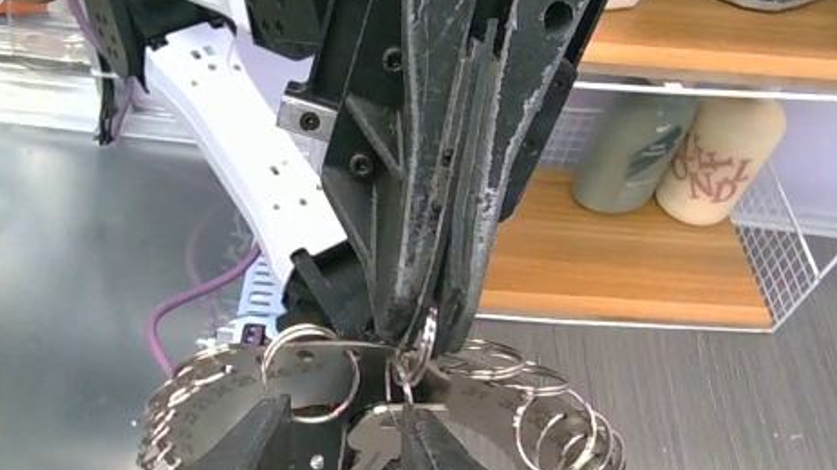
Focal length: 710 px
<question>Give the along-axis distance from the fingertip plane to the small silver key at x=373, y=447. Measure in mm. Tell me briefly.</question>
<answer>9 mm in the pointing direction.</answer>
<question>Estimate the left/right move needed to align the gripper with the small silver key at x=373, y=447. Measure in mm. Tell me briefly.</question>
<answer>Approximately 7 mm right.</answer>
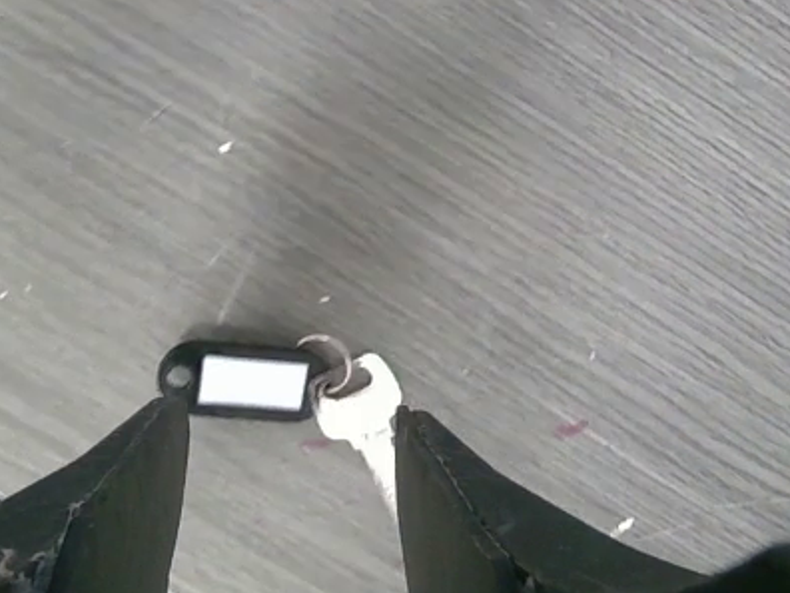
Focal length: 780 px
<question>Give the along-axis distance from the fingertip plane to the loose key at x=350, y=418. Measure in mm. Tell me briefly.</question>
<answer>43 mm in the pointing direction.</answer>
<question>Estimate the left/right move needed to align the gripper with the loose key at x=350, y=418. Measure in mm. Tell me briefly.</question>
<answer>Approximately 16 mm right.</answer>
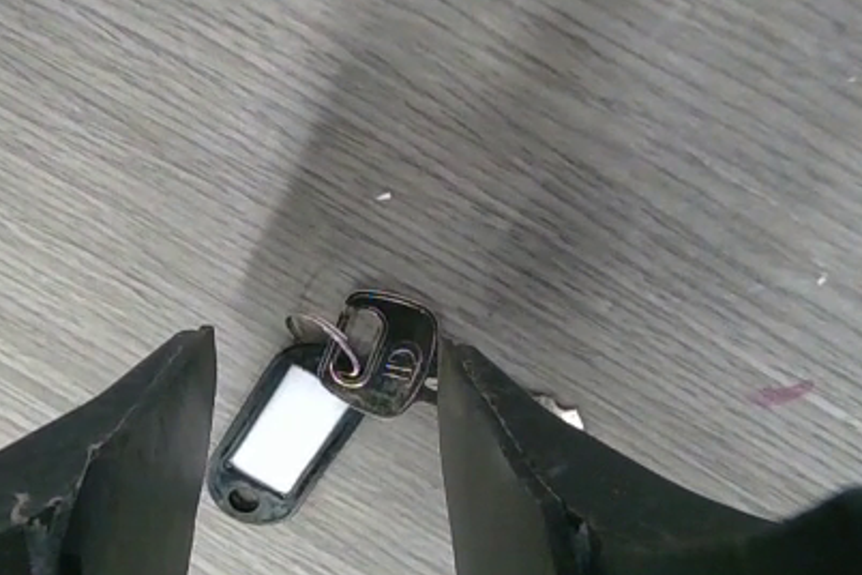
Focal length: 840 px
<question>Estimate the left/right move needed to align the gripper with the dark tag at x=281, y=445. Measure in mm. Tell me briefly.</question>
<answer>Approximately 9 mm left.</answer>
